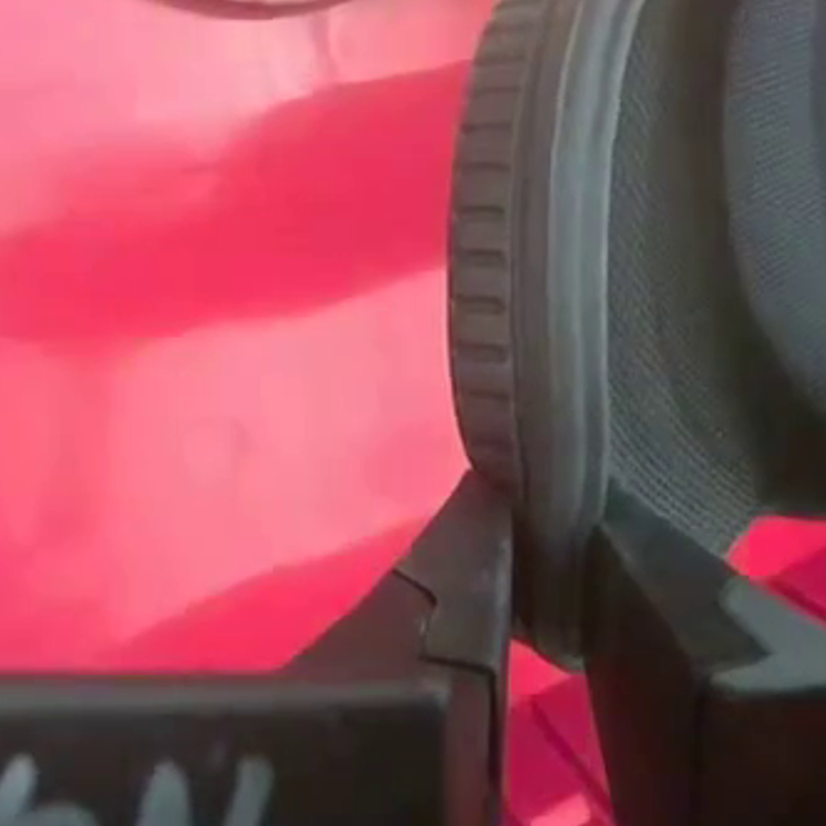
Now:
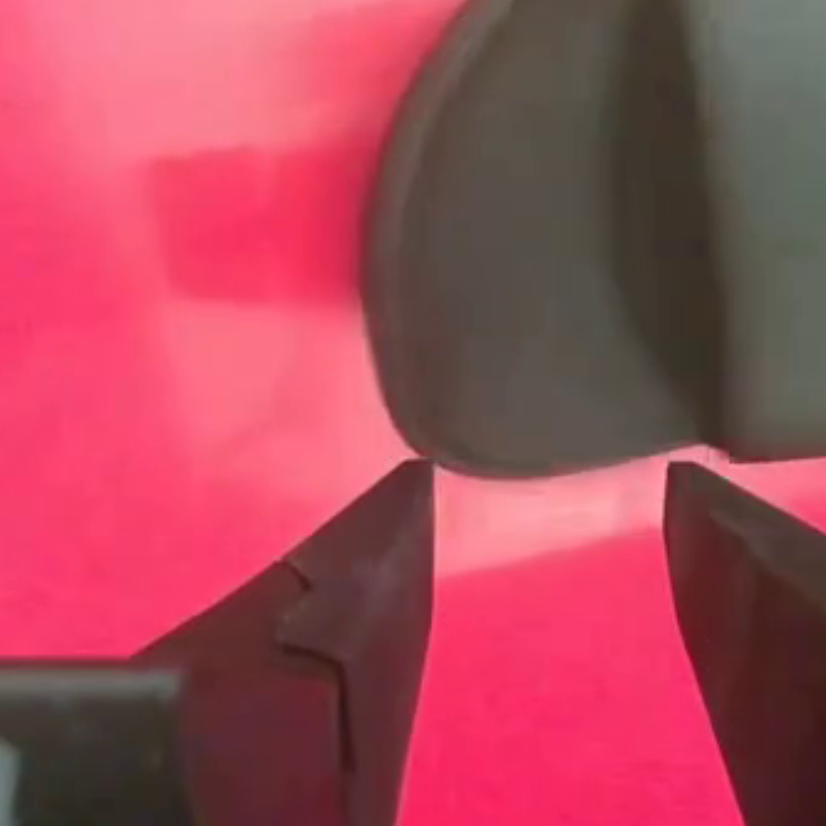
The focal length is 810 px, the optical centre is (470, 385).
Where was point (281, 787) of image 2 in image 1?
on the gripper
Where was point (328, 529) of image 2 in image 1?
on the gripper
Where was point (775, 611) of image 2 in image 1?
on the gripper
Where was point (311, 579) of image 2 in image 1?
on the gripper
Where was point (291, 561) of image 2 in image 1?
on the gripper
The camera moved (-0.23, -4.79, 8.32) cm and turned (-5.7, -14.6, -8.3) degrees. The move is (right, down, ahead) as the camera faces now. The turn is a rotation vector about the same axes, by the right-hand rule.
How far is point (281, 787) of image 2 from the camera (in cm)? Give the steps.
Same point in image 1: it moves with the camera, so can't triangulate
Depth ≈ 5.1 cm
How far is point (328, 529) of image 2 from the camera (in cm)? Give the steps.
Same point in image 1: it moves with the camera, so can't triangulate
Depth ≈ 8.4 cm
